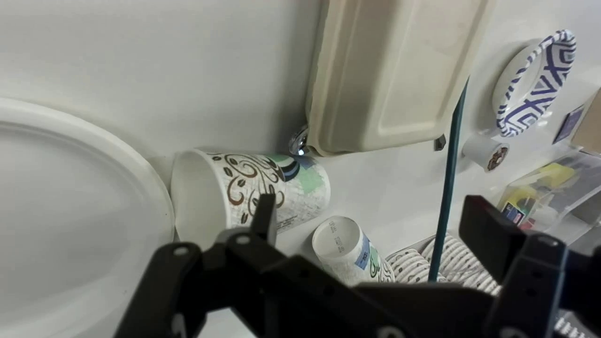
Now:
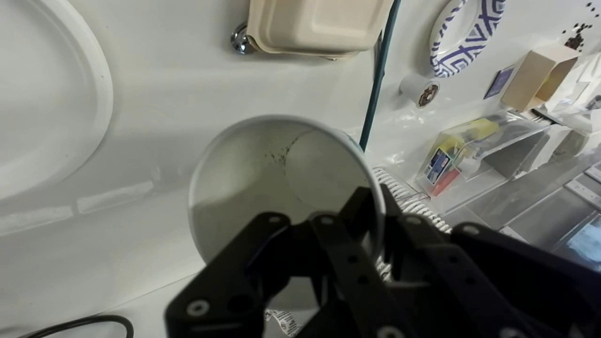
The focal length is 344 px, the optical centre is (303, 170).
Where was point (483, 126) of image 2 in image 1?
[556, 173]
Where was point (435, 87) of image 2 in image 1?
[504, 149]
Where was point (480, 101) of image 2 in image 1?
[548, 147]
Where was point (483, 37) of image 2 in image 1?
[552, 89]
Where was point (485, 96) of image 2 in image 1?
[554, 141]
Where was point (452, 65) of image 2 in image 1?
[520, 121]
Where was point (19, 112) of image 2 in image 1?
[79, 253]
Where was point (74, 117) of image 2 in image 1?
[133, 247]
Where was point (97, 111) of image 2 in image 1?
[155, 239]
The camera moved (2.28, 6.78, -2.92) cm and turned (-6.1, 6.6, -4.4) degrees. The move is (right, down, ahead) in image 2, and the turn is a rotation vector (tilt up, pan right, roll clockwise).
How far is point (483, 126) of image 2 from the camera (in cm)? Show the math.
Same point in image 1: (556, 173)
Lens distortion: small
Corrected for the turn = (556, 173) rotated by (6.1, -6.6, 4.4) degrees = (500, 154)
Parallax in y = 154 - 126 = 28 px
Pixels from centre = 154 - 170 = -16 px
Depth = (focal length * move down - pixels from centre * move ahead) / parallax = (344 * 6.78 - (-16) * (-2.92)) / 28 = (2332.32 - 46.72) / 28 = 2285.6 / 28 = 81.6 cm
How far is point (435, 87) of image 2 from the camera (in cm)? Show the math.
Same point in image 1: (504, 149)
Lens distortion: small
Corrected for the turn = (504, 149) rotated by (6.1, -6.6, 4.4) degrees = (458, 128)
Parallax in y = 128 - 87 = 41 px
Pixels from centre = 128 - 170 = -42 px
Depth = (focal length * move down - pixels from centre * move ahead) / parallax = (344 * 6.78 - (-42) * (-2.92)) / 41 = (2332.32 - 122.64) / 41 = 2209.68 / 41 = 53.9 cm
